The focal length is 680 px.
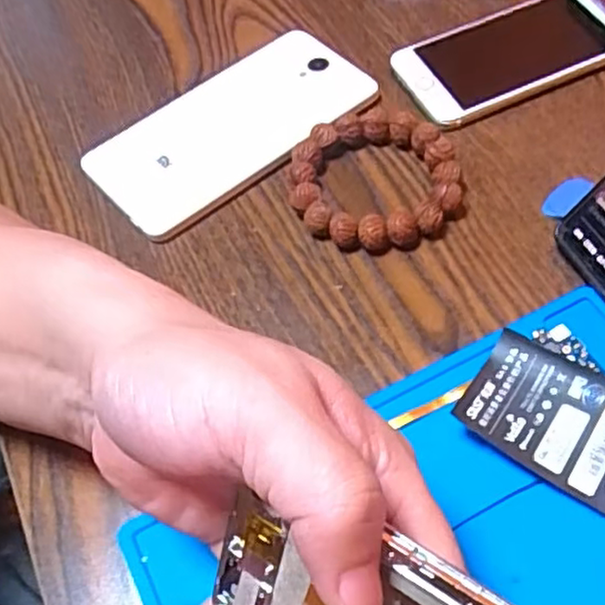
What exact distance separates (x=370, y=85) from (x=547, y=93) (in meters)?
0.098

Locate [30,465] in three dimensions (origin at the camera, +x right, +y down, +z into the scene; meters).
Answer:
(-0.112, 0.071, 0.299)

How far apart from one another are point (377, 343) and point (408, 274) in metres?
0.040

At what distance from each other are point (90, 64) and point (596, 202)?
0.315 meters

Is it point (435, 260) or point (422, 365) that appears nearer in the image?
point (422, 365)

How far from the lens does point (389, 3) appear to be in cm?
45.4

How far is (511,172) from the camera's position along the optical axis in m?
0.353

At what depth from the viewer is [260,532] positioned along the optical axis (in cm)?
19.0

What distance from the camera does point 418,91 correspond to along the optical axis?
39.0 centimetres

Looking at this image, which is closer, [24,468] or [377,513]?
[377,513]

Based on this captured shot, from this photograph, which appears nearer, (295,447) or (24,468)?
(295,447)

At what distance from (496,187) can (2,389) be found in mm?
243

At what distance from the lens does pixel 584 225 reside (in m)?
0.305

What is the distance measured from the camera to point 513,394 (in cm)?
26.9

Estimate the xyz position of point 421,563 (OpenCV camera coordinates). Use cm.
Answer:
(3.0, 6.5, 15.8)

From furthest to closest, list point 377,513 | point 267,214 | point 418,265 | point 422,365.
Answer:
1. point 267,214
2. point 418,265
3. point 422,365
4. point 377,513

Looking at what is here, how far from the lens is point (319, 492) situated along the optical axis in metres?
0.150

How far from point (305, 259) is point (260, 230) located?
30 millimetres

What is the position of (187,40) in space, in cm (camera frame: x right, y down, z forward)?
(-6.4, -15.4, 45.2)

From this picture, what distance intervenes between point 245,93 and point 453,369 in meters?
0.210

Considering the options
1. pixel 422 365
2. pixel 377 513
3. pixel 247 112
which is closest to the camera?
pixel 377 513

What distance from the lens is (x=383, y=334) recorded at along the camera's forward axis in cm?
30.7

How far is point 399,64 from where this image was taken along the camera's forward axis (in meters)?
0.401
